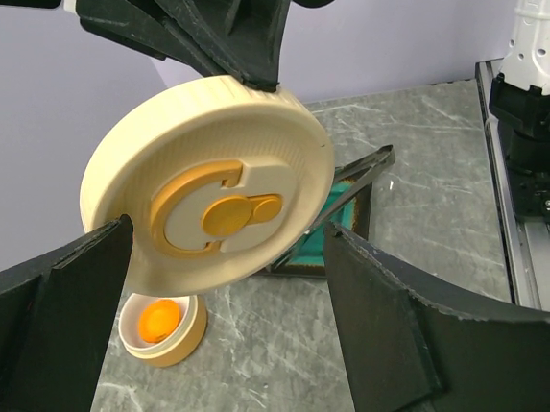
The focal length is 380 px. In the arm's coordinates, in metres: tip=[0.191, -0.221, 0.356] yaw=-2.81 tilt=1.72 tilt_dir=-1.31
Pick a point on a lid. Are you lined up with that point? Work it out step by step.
Lid: at (218, 167)
Where the gripper would land if lowered straight down: (226, 228)
Error right in the picture ≈ 0.005 m (as if seen from straight overhead; perspective puts the point's pixel left of the landing spot)
Error up in the picture ≈ 0.014 m
Picture right, in the arm's axes = (cos(yaw), sin(yaw)) = (cos(-2.81), sin(-2.81)) = (-0.946, -0.326)
Picture up, in the arm's axes = (-sin(yaw), cos(yaw)) = (0.326, -0.946)
Move = error right × picture right + error up × picture up = 0.005 × (-0.946, -0.326) + 0.014 × (0.326, -0.946) = (0.000, -0.015) m
Goal = tip + move = (0.191, -0.221) + (0.000, -0.015) = (0.191, -0.236) m
Distance to move = √(0.000² + (-0.015)²) = 0.015 m
Lined up (within 0.02 m)? 0.015 < 0.02, so yes
